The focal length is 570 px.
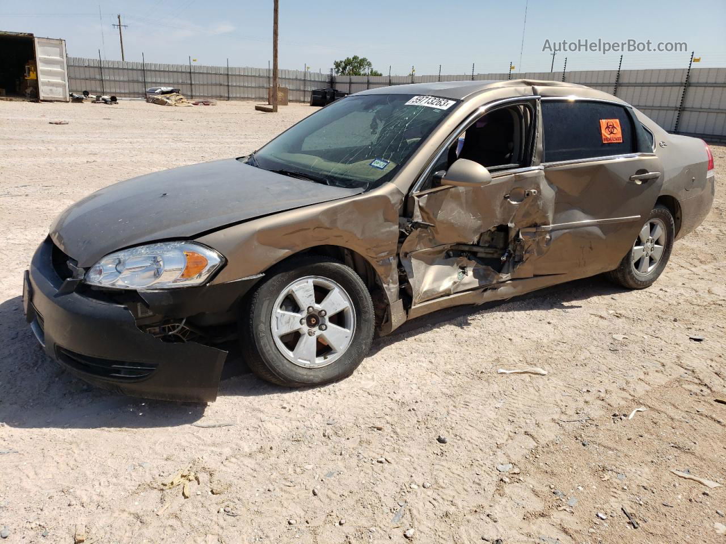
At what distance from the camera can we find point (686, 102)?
72.6 ft

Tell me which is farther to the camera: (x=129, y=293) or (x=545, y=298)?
(x=545, y=298)

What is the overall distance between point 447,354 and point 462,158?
1279 millimetres

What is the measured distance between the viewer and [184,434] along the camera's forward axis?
2.74 meters

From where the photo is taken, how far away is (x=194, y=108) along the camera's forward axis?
28125 millimetres

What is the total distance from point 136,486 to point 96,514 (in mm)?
198

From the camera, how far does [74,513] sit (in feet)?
7.24

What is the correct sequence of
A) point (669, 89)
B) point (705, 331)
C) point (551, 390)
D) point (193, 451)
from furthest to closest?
point (669, 89), point (705, 331), point (551, 390), point (193, 451)

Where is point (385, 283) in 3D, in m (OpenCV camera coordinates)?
(0.14, 0.07, 3.36)

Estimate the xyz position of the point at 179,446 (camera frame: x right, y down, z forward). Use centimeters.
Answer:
(-86, 82, 264)

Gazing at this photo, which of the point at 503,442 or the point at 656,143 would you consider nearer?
the point at 503,442

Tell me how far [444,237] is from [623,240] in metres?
1.92

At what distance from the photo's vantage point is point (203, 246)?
274 centimetres

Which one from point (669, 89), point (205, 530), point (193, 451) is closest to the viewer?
point (205, 530)

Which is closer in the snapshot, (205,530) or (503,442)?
(205,530)

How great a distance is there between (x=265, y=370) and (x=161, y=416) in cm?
56

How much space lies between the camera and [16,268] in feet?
15.1

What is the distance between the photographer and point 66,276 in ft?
9.70

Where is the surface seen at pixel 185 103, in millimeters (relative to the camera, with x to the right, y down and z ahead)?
(-9537, -9079, 30484)

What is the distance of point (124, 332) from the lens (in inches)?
103

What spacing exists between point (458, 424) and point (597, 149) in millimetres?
2629

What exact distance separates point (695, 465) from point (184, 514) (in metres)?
2.34

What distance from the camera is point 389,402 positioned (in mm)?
3131
